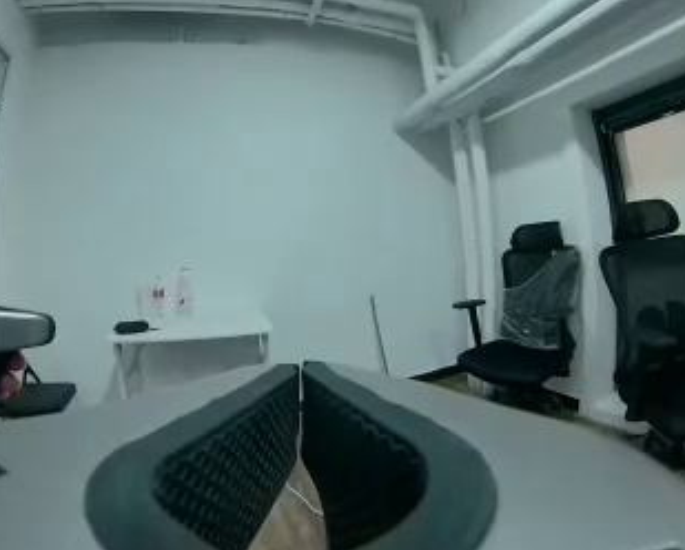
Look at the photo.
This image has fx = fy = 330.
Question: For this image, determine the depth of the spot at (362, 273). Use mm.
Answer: 2454 mm

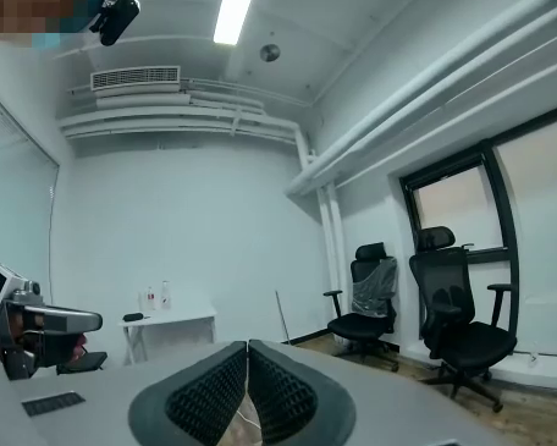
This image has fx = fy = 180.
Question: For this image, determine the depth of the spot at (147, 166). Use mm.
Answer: 1854 mm

